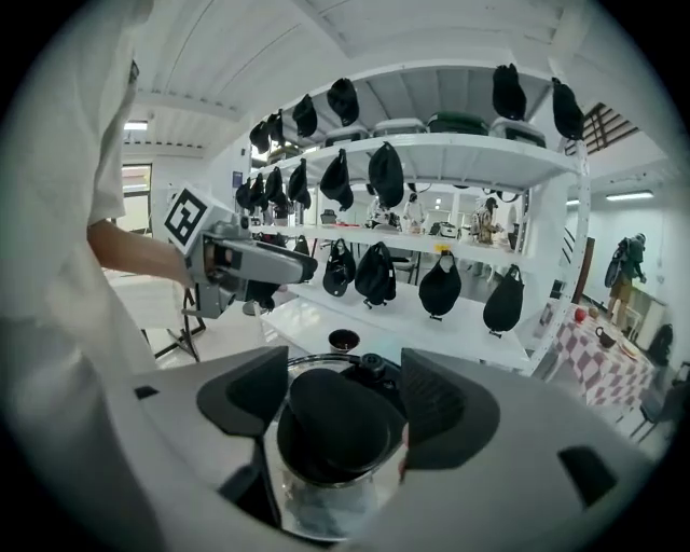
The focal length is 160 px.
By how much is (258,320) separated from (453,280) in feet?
5.449

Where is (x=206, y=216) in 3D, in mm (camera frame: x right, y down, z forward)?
(-151, -60, 144)

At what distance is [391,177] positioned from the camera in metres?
0.535

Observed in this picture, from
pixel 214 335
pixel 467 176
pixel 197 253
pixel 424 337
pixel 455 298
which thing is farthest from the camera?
pixel 214 335

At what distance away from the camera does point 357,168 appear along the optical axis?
3.096ft

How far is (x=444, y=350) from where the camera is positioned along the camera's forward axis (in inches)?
22.15

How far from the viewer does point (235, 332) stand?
4.563 ft

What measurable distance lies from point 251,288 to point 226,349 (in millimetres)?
1449

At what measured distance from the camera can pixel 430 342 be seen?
0.612m

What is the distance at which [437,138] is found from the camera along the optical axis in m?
0.466

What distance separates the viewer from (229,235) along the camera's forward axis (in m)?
0.173

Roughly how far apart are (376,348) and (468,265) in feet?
12.790

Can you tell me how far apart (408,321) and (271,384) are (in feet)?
2.600

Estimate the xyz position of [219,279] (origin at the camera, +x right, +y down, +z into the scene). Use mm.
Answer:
(-152, 11, 173)

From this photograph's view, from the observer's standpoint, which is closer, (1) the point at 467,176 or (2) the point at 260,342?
(1) the point at 467,176

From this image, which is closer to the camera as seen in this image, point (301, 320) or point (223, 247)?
point (223, 247)

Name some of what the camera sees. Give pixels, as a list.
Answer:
- black lid handle (339, 425)

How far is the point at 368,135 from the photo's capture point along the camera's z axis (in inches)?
32.02
